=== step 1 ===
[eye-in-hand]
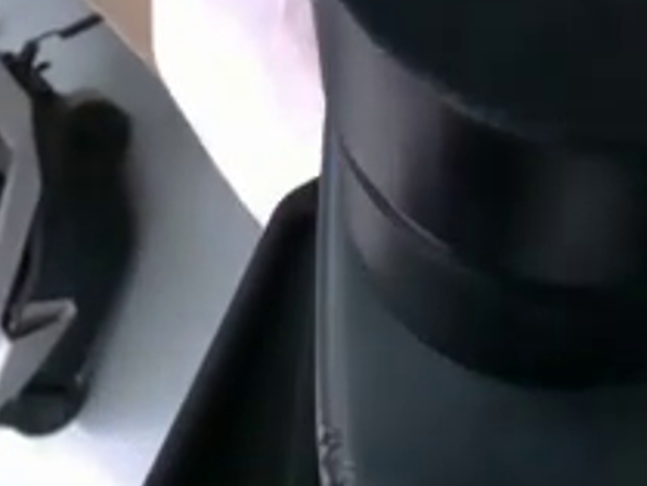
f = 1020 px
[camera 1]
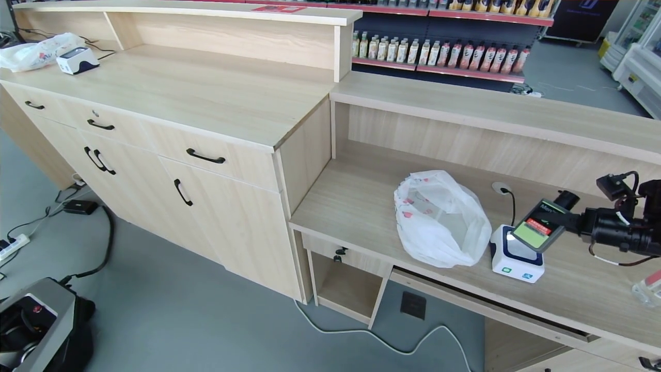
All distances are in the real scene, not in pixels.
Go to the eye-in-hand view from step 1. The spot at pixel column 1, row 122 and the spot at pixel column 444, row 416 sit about 174.8 cm from each other.
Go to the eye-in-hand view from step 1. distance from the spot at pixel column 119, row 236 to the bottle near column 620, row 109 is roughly 173.1 cm
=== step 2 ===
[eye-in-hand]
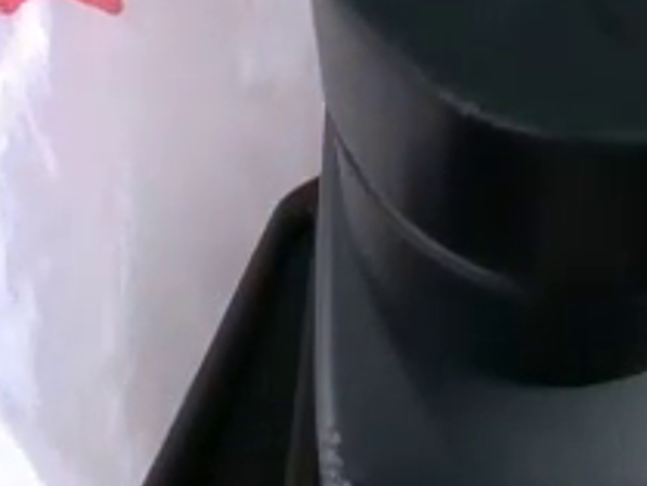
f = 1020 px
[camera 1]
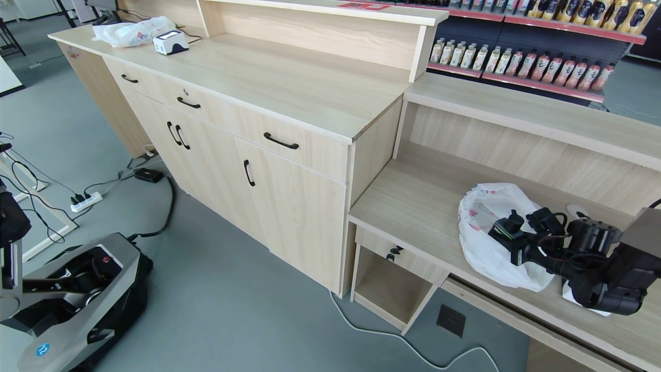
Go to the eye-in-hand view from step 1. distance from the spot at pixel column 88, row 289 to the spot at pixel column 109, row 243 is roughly 8.9 cm
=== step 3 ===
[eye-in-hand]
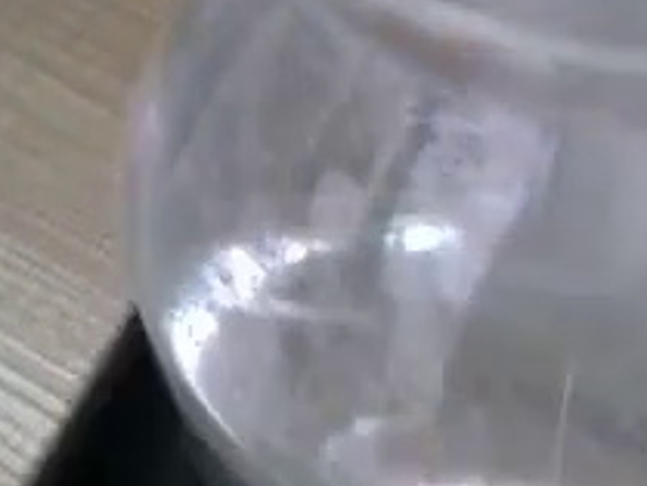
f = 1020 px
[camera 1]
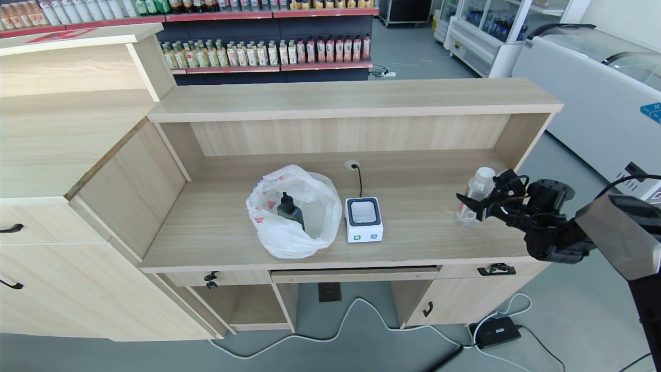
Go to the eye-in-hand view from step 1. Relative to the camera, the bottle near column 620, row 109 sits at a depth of 4.6 cm.
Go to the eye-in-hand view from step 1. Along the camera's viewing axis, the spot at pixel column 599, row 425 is 7.4 cm out.
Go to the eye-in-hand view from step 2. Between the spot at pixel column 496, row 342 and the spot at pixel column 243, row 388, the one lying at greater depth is the spot at pixel column 243, row 388.
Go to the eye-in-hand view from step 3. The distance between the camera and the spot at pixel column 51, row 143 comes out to 24.4 cm.
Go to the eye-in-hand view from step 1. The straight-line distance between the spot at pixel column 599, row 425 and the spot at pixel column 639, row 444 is 0.3 cm.
